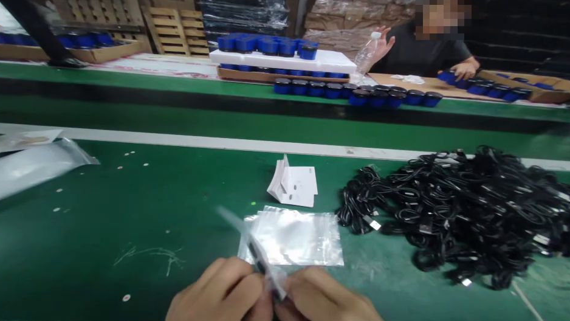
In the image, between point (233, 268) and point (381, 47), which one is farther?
point (381, 47)

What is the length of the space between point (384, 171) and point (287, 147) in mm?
207

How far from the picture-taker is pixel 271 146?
1.351ft

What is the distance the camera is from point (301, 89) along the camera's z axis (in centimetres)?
62.9

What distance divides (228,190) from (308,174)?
14.3cm

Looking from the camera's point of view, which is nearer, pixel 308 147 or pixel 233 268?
pixel 233 268

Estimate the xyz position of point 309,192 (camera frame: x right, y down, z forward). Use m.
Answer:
(0.042, 0.069, 0.332)

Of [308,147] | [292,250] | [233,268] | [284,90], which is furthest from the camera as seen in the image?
[284,90]

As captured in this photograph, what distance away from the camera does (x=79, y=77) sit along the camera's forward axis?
61.6 centimetres

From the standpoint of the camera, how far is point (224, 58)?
624mm

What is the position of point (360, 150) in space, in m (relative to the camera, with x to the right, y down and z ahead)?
(0.172, -0.032, 0.427)

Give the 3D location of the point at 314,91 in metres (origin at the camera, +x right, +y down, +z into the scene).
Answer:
(0.106, -0.323, 0.630)

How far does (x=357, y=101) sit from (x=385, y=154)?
0.309 m

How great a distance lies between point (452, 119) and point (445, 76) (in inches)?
9.28

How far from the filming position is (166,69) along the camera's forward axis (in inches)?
27.59

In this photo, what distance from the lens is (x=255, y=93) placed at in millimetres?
603

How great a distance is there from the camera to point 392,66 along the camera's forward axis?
90.5 centimetres

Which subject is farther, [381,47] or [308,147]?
[381,47]

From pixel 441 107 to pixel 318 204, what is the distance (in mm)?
737

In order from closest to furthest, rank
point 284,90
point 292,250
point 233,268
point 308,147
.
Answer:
point 233,268, point 292,250, point 308,147, point 284,90

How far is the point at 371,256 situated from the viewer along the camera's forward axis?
27.8 cm

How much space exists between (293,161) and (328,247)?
0.624 feet

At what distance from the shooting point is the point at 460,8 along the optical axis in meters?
0.580
